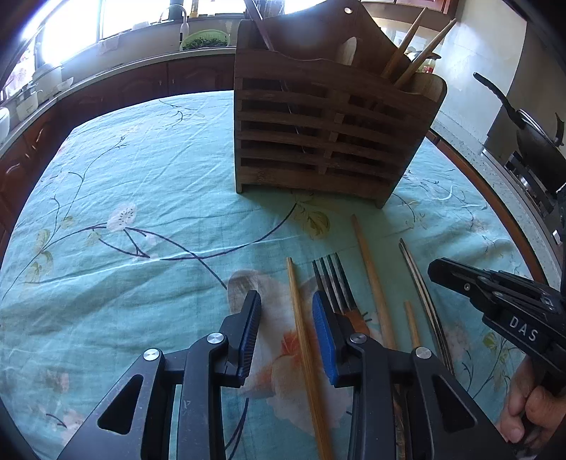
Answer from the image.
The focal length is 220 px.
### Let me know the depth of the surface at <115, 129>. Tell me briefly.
The depth of the surface at <115, 129> is 25.5 centimetres.

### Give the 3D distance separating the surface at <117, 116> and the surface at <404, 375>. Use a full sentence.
The distance separating the surface at <117, 116> and the surface at <404, 375> is roughly 52.3 centimetres.

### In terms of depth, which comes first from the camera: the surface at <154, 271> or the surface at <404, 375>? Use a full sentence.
The surface at <154, 271> and the surface at <404, 375> differ in depth, and the closer of them is the surface at <404, 375>.

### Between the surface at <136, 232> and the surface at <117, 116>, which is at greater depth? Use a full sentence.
Of the surface at <136, 232> and the surface at <117, 116>, the one sitting further away is the surface at <117, 116>.

